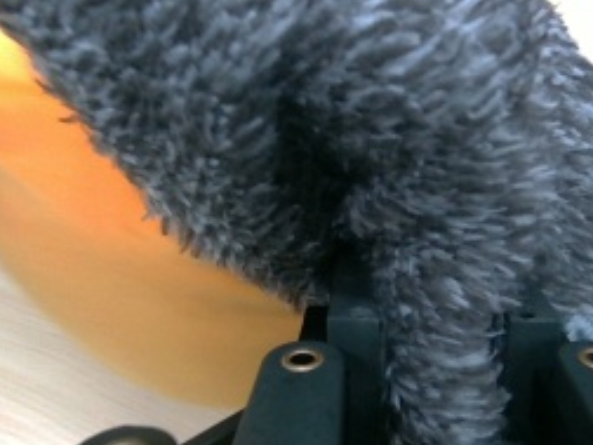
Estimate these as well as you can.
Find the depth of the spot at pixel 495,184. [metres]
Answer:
Approx. 0.073 metres
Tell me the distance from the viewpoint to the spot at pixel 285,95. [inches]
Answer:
Approx. 2.9 inches
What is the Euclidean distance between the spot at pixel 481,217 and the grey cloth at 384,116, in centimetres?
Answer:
Approx. 2.1 centimetres
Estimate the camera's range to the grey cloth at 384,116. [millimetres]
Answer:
Approx. 71 millimetres
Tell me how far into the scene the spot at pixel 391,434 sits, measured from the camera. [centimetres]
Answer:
Approx. 7.6 centimetres
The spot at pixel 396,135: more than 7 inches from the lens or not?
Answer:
No
